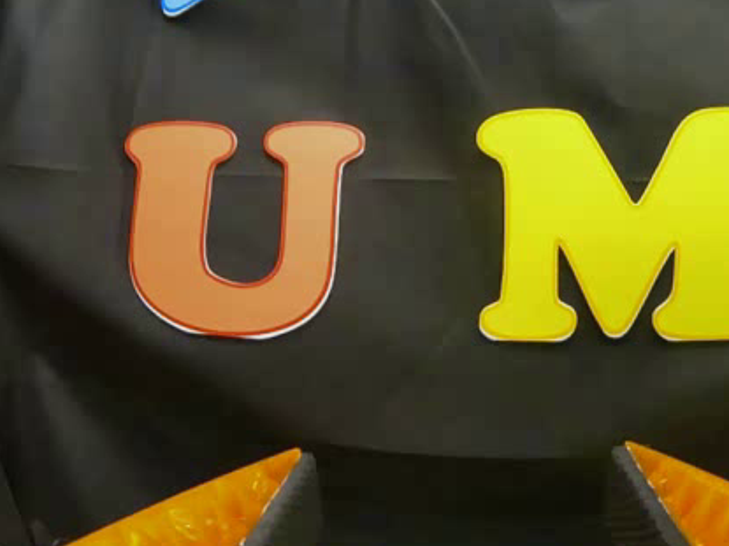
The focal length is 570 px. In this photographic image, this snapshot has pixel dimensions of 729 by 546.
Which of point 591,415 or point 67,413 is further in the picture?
point 67,413

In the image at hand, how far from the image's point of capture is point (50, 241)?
2.167 ft

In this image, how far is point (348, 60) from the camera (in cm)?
58.9

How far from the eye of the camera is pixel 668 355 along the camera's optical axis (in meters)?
0.532

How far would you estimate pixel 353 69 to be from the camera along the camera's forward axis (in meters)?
0.588

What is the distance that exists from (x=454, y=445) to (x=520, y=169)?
14.02 inches

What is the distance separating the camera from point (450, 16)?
1.796 feet

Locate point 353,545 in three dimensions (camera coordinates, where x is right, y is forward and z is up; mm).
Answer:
(-31, 667, -409)

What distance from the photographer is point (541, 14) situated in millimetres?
519

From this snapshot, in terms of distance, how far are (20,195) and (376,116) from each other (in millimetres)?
500

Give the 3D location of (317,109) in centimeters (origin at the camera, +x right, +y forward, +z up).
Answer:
(-5.7, 60.1, 20.3)

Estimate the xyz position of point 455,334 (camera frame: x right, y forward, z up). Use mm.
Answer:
(95, 593, -76)

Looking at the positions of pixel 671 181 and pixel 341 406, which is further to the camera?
pixel 341 406

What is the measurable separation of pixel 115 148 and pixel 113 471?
0.497 metres

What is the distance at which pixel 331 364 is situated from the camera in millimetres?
623

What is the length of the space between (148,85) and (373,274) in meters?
0.397

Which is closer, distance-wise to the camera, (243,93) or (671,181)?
(671,181)

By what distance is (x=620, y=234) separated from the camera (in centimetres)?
52.6

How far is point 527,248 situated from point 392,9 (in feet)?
1.109

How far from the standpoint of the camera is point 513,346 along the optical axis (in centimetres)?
57.9

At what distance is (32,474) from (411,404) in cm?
61.0
